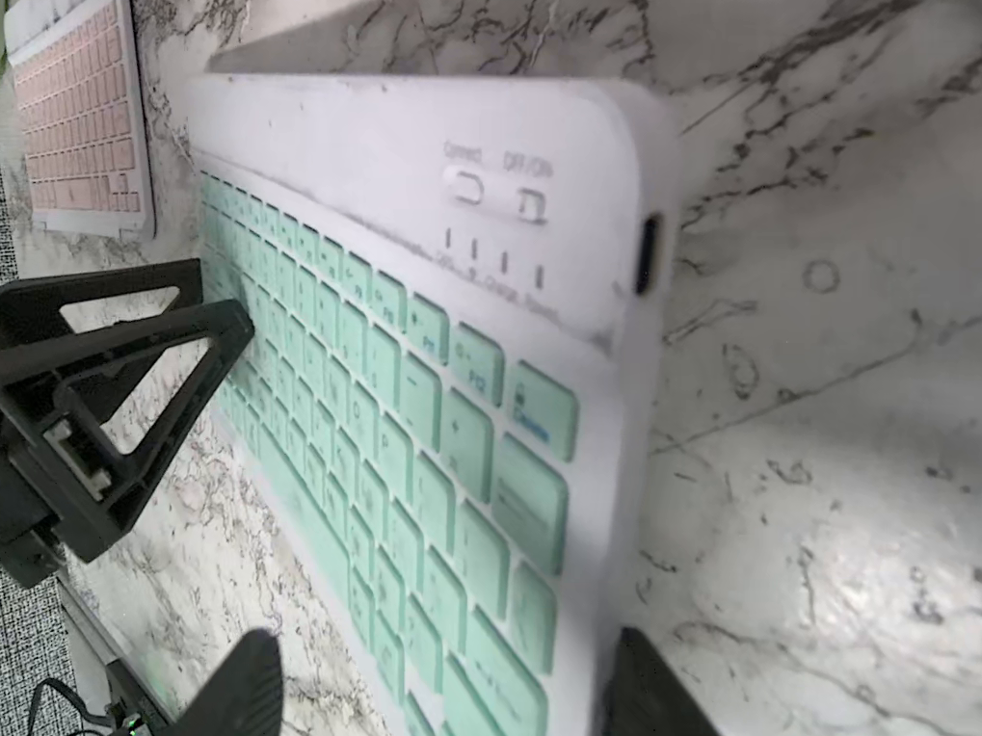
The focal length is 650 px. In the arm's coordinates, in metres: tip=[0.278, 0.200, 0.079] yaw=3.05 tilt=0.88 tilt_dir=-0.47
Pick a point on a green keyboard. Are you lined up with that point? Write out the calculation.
Green keyboard: pixel (404, 431)
Going straight down, the gripper lands at: (507, 636)
Error right in the picture ≈ -0.035 m
Error up in the picture ≈ 0.021 m
Picture right, in the arm's axes = (cos(yaw), sin(yaw)) = (cos(3.05), sin(3.05)) = (-0.996, 0.091)
Picture up, in the arm's axes = (-sin(yaw), cos(yaw)) = (-0.091, -0.996)
Move = error right · picture right + error up · picture up = -0.035 · (-0.996, 0.091) + 0.021 · (-0.091, -0.996) = (0.033, -0.024) m
New position = tip + move = (0.278, 0.200) + (0.033, -0.024) = (0.311, 0.176) m
Length of the move = √(0.033² + (-0.024)²) = 0.041 m
Lined up (within 0.02 m)? 0.041 ≥ 0.02, so no
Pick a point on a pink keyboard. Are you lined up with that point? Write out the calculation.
Pink keyboard: pixel (70, 81)
Going straight down, the gripper lands at: (507, 636)
Error right in the picture ≈ -0.408 m
Error up in the picture ≈ 0.125 m
Picture right, in the arm's axes = (cos(yaw), sin(yaw)) = (cos(3.05), sin(3.05)) = (-0.996, 0.091)
Picture up, in the arm's axes = (-sin(yaw), cos(yaw)) = (-0.091, -0.996)
Move = error right · picture right + error up · picture up = -0.408 · (-0.996, 0.091) + 0.125 · (-0.091, -0.996) = (0.395, -0.162) m
New position = tip + move = (0.278, 0.200) + (0.395, -0.162) = (0.673, 0.038) m
Length of the move = √(0.395² + (-0.162)²) = 0.427 m
Lined up (within 0.02 m)? 0.427 ≥ 0.02, so no
